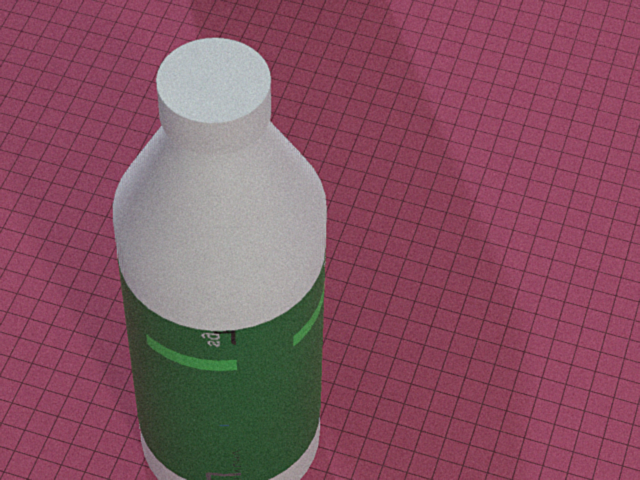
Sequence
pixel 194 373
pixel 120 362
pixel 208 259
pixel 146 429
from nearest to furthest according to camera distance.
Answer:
1. pixel 208 259
2. pixel 194 373
3. pixel 146 429
4. pixel 120 362

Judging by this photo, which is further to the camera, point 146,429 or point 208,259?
point 146,429

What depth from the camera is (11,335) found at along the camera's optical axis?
627mm

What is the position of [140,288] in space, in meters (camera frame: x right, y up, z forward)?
(-0.051, -0.014, 0.500)

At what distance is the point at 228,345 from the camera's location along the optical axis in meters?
0.507

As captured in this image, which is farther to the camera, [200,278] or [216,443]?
[216,443]

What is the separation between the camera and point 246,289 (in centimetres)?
48.7

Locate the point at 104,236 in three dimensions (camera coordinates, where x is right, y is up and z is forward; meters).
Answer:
(-0.080, 0.001, 0.654)

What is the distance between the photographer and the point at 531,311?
2.089 ft

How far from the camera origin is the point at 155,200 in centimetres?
48.1

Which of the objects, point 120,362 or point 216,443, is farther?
point 120,362

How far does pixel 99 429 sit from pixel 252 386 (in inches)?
3.84

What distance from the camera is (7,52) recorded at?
70.9 cm

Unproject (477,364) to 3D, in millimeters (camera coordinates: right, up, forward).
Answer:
(56, -44, 623)

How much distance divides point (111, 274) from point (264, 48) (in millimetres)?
126

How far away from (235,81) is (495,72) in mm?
264

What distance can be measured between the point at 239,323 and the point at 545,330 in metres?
0.169

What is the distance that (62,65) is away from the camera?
2.314ft

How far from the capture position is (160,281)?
1.603 ft

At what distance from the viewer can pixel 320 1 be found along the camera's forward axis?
729 millimetres

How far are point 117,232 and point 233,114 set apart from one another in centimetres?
6.4

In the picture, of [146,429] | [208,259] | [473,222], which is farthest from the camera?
[473,222]
